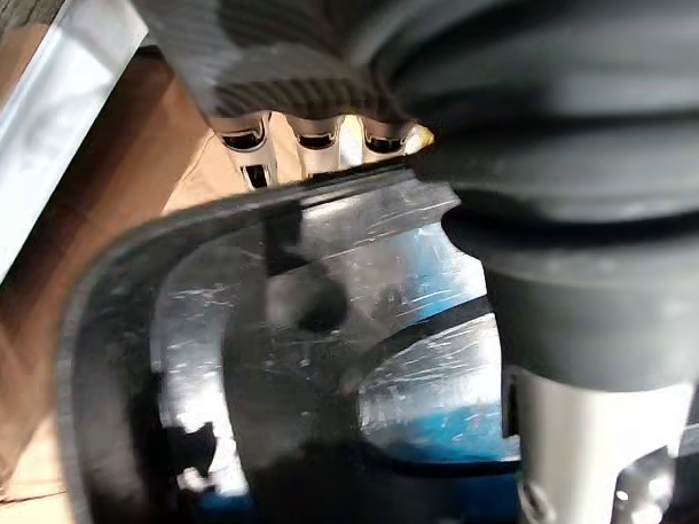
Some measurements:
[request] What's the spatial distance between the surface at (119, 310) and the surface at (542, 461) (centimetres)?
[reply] 13 centimetres
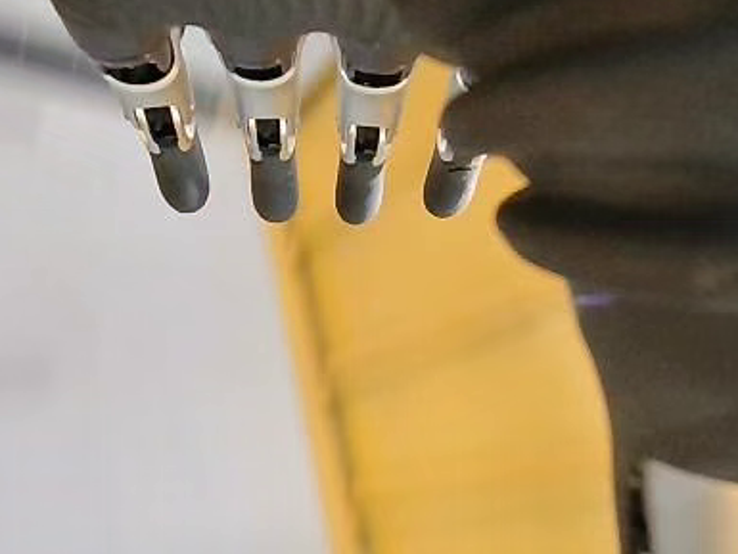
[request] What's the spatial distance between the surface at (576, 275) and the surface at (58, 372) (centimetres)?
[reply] 77 centimetres
